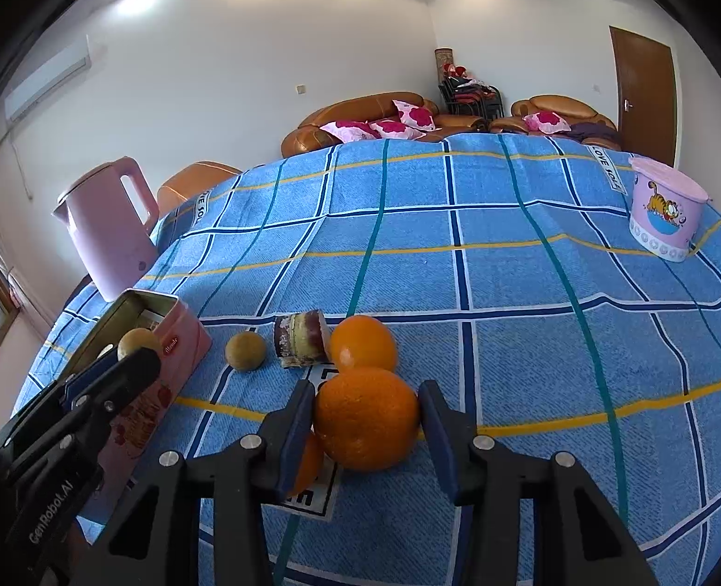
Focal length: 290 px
Let me check the distance from the blue checked tablecloth @ x=524, y=319 to the spot at pixel x=410, y=520. roughly 13.2 centimetres
In this image, is the blue checked tablecloth @ x=524, y=319 over 30 centimetres away from the camera? no
The spot at pixel x=410, y=520 — depth? roughly 9.2 centimetres
Tell me the distance from the viewpoint to the spot at pixel x=385, y=208. roughly 30.8 centimetres
